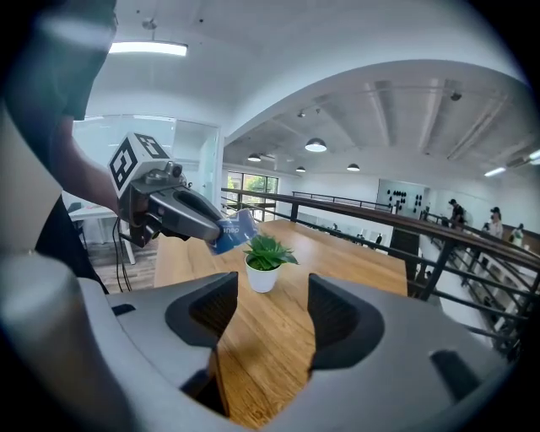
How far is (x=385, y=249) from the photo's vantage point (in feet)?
2.271

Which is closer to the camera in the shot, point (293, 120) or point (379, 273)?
point (379, 273)

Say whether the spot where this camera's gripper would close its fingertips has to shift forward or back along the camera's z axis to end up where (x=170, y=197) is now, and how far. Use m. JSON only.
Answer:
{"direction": "forward", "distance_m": 0.036}

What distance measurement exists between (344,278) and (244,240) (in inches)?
18.06

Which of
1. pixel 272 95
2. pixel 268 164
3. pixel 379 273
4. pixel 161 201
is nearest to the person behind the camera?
pixel 161 201

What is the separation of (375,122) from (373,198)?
3357 millimetres

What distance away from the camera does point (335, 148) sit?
527.9 cm

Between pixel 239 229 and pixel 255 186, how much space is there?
21.670 ft

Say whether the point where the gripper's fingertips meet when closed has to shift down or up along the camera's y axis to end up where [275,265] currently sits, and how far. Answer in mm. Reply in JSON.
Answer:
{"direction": "down", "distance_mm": 77}

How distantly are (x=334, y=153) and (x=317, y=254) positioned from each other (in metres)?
6.523

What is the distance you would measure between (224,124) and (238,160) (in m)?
3.150

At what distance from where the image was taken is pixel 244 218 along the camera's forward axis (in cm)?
18.7

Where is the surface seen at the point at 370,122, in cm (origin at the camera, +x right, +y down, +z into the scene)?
(309.6, -284.0, 289.2)

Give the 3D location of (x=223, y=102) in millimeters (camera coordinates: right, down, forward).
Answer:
(-1101, -2495, 2232)

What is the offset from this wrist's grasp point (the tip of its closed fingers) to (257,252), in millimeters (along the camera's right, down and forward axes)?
(-31, 52, 223)

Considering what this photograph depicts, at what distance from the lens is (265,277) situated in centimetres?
32.4

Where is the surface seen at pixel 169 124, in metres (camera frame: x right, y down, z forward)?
(-1.978, -1.708, 1.751)

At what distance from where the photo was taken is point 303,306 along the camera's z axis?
0.308 metres

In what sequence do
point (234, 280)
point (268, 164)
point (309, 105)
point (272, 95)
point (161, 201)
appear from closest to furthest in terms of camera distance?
1. point (234, 280)
2. point (161, 201)
3. point (272, 95)
4. point (309, 105)
5. point (268, 164)

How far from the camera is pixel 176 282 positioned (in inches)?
12.84

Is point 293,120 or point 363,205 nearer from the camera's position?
point 293,120

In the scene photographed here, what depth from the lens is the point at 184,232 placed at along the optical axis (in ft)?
0.468

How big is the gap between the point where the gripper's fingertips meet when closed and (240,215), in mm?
100

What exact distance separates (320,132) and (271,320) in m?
5.498

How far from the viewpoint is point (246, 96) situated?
6.270ft

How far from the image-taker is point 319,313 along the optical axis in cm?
7.3

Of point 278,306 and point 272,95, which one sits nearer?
point 278,306
